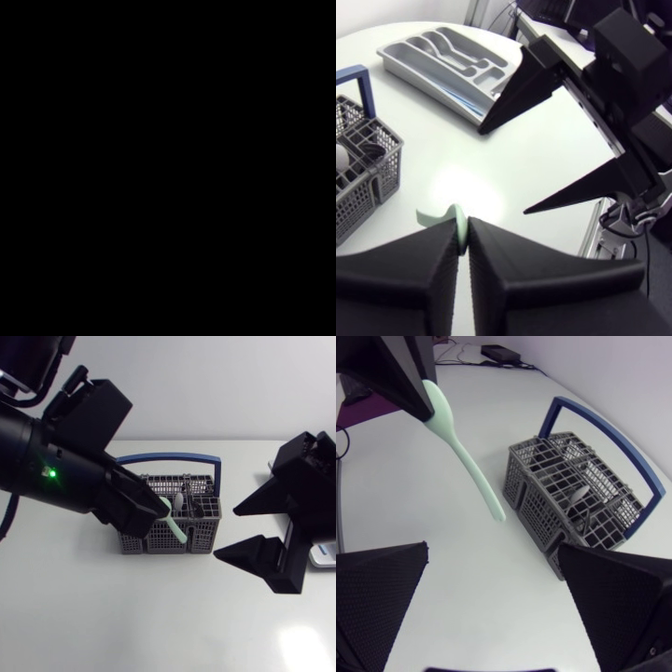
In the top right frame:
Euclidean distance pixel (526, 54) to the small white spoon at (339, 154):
225 millimetres
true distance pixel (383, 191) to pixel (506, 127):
331 millimetres
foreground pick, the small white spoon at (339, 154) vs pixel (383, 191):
The small white spoon at (339, 154)
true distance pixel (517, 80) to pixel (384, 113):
391 millimetres
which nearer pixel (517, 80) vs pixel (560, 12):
Pixel (517, 80)
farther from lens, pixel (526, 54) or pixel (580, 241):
Pixel (580, 241)
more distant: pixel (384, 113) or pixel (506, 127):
Pixel (506, 127)
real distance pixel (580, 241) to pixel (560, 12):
1261 millimetres
